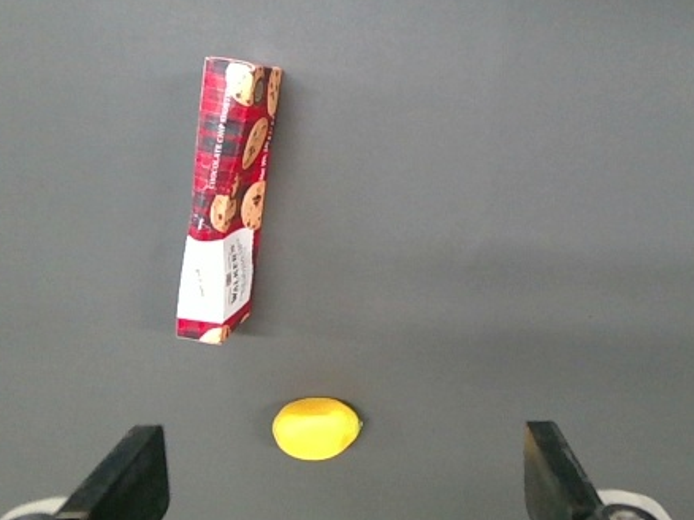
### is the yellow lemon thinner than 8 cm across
yep

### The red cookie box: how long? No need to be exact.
I make the red cookie box about 23 cm.

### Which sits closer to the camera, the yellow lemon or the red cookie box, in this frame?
the red cookie box

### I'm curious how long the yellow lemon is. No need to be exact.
It's 8 cm long.

